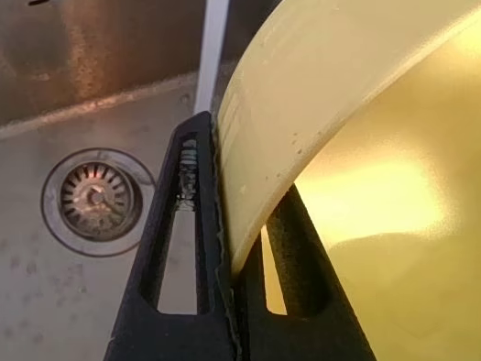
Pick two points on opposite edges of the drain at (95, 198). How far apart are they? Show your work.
Real span ≈ 11.3 cm
Opposite edges: (80, 253), (109, 149)
Span in the image = √((109 − 80)² + (253 − 149)²) = 108 px
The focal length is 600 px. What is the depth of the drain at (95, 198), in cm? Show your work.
Distance = focal length × real span ÷ span in the image = 600 × 11.3 ÷ 108 = 62.8 cm
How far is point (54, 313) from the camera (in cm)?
55.7
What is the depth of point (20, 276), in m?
0.569
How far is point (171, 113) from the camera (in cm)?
64.5
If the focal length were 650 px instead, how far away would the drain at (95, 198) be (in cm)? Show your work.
Distance = focal length × real span ÷ span in the image = 650 × 11.3 ÷ 108 = 68.0 cm
